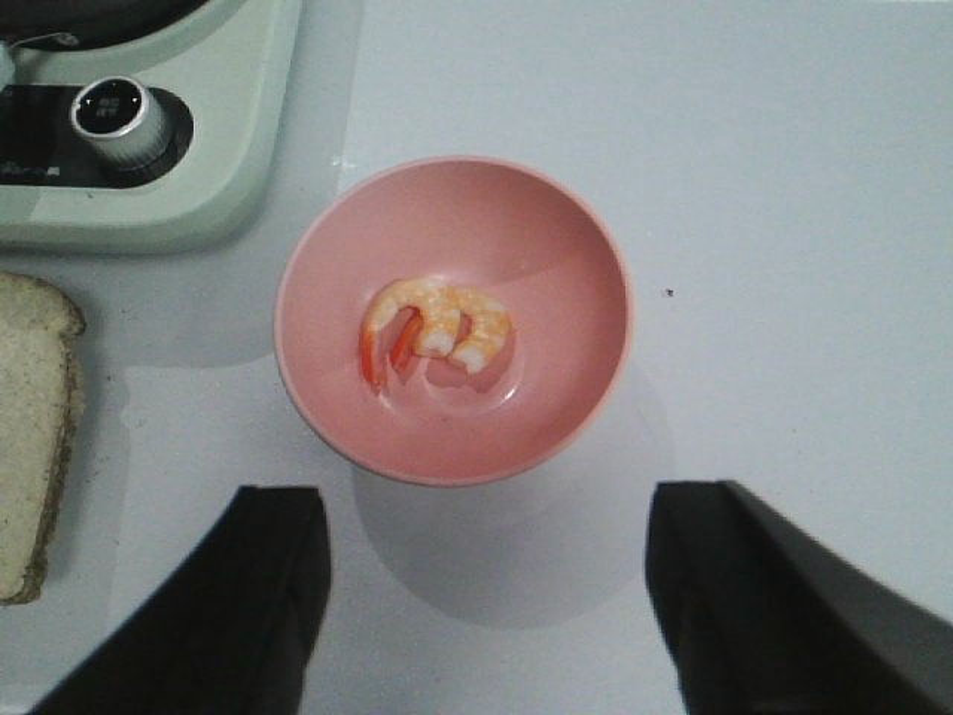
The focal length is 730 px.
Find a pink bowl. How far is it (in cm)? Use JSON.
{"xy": [487, 224], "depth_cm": 31.7}
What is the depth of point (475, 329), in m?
0.316
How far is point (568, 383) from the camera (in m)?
0.295
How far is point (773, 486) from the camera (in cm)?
30.0
